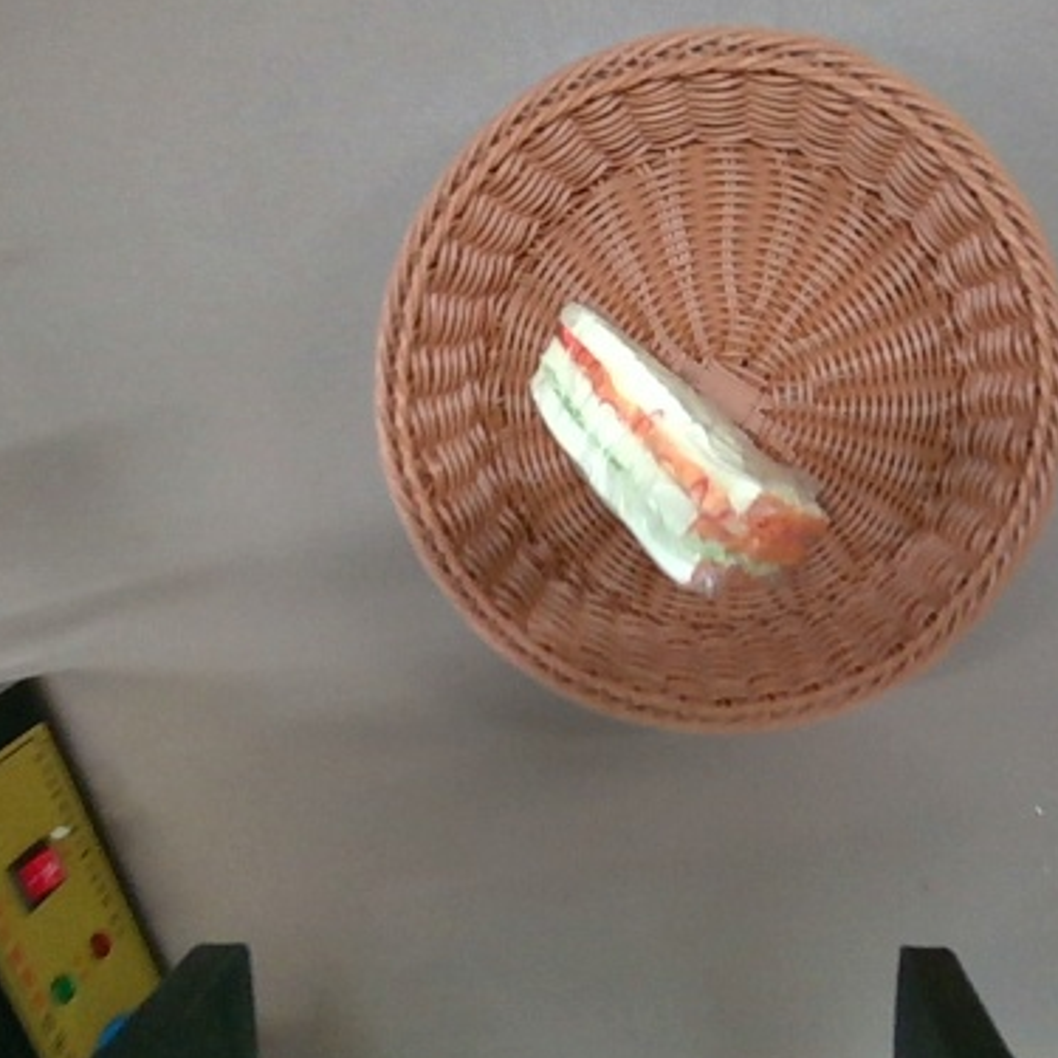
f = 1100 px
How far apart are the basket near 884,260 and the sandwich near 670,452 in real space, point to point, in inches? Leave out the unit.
5.9
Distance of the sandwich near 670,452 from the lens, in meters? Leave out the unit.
0.416
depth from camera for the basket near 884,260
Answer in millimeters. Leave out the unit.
481
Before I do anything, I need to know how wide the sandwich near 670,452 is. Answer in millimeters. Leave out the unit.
56
